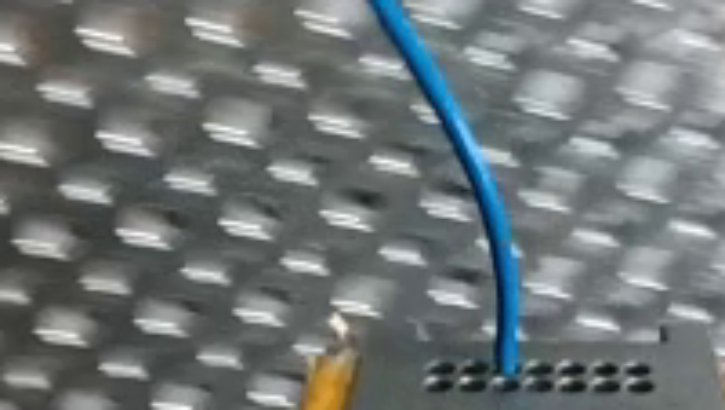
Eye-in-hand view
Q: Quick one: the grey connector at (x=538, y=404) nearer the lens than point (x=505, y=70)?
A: Yes.
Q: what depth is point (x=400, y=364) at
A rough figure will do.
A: About 126 millimetres.
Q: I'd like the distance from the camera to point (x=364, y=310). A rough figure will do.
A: About 232 millimetres.
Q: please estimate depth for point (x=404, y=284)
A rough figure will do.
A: About 229 millimetres.
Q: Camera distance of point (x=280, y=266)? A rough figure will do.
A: About 230 millimetres.
